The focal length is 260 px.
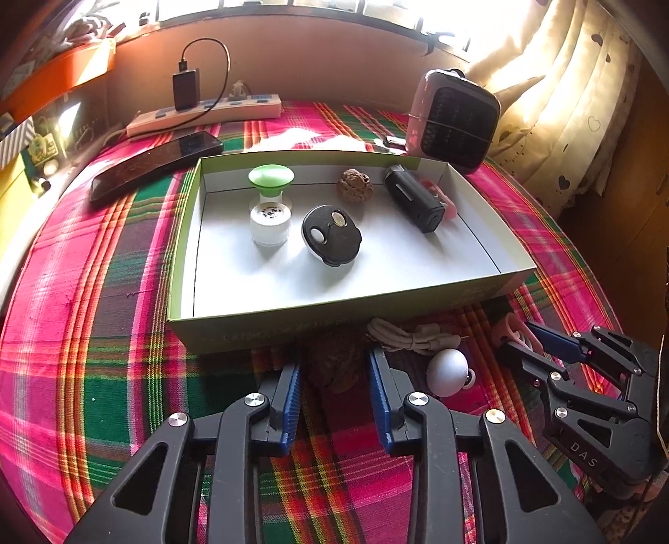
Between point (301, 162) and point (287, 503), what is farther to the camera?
point (301, 162)

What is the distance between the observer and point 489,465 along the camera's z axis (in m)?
0.05

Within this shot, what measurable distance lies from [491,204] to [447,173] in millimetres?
92

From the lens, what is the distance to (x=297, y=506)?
0.273 feet

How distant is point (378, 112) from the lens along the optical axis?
1.442ft

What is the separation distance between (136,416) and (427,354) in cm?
16.1

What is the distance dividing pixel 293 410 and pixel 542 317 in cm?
22.3

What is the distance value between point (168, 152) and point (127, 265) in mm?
158

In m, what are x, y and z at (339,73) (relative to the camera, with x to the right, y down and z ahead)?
(0.010, -0.432, 0.397)

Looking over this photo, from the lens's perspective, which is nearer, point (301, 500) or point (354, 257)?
point (301, 500)

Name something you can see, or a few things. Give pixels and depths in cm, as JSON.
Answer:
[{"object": "black charger", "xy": [186, 90], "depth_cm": 25.4}, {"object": "pin", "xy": [448, 373], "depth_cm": 11.3}, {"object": "black-lidded round tub", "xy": [333, 241], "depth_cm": 15.3}, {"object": "walnut", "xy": [354, 185], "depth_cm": 18.9}, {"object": "dark phone", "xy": [155, 165], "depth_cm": 19.6}, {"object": "green-sided box", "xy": [335, 319], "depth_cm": 11.7}]

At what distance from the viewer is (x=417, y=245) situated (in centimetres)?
19.3

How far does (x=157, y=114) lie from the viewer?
27.0 centimetres

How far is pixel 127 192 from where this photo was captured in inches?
7.13

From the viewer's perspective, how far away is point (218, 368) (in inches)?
4.58

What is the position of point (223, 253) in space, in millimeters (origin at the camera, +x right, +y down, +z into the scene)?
(-72, -20, 155)

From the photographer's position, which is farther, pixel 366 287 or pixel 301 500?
pixel 366 287

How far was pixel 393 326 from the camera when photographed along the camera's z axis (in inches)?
5.00
